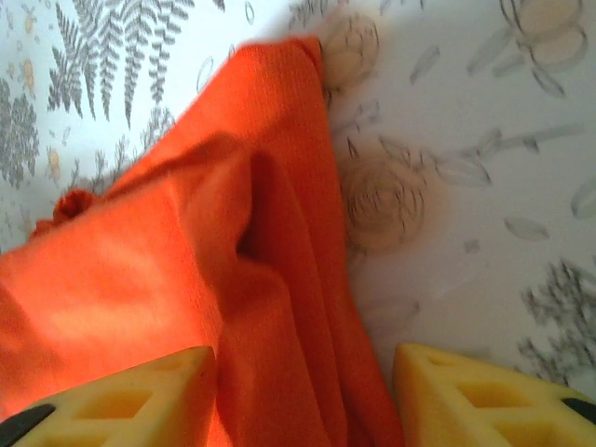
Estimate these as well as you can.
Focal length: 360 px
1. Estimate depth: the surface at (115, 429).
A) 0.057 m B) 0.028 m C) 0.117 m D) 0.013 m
A) 0.057 m
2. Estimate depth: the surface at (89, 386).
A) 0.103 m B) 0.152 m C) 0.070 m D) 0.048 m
C) 0.070 m
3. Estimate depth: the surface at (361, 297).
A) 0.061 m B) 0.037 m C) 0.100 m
C) 0.100 m
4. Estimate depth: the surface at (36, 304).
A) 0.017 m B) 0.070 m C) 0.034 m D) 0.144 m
D) 0.144 m
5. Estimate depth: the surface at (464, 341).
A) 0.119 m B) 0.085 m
B) 0.085 m
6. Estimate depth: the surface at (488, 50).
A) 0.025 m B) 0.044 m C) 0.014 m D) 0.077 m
D) 0.077 m
